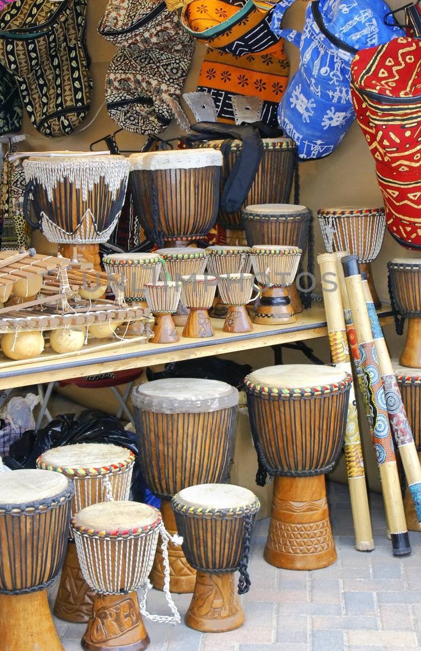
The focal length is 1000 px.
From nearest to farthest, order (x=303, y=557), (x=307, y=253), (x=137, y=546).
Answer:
1. (x=137, y=546)
2. (x=303, y=557)
3. (x=307, y=253)

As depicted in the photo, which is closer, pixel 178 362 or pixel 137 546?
pixel 137 546

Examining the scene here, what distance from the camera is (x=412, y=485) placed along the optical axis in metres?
4.08

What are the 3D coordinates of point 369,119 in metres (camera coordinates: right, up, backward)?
(0.64, 0.83, -3.99)

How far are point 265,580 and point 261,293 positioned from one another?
1.21 metres

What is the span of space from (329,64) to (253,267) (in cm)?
93

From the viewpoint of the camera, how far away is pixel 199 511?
3.36 m

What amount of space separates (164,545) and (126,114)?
2.64 metres

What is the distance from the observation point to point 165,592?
3.63 meters

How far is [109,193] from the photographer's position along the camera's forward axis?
4278 mm

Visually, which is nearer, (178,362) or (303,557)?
(303,557)

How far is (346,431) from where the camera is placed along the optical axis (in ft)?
13.8

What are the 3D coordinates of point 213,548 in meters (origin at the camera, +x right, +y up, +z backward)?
(0.01, -0.75, -3.38)

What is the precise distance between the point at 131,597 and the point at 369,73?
7.15 ft

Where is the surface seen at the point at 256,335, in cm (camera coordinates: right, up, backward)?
(19, -4, -412)

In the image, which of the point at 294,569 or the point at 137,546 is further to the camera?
the point at 294,569

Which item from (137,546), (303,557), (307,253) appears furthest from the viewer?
(307,253)

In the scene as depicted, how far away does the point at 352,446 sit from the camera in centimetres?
418

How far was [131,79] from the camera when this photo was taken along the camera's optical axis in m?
5.26

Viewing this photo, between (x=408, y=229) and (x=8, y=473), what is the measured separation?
6.48ft

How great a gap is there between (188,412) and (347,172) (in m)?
1.61

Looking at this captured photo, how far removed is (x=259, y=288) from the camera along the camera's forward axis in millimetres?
4306

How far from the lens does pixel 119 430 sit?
173 inches
